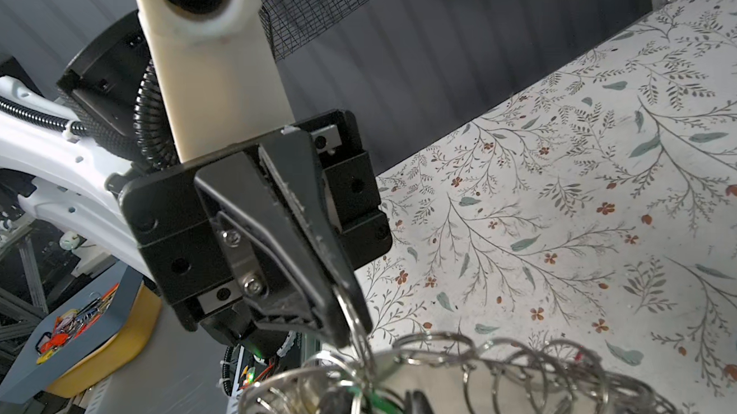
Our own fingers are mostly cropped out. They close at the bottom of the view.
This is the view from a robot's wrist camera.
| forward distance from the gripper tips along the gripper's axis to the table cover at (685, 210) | 25.3 centimetres |
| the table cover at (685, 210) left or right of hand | right |
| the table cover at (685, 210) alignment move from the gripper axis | right 29.8 centimetres, down 8.7 centimetres |
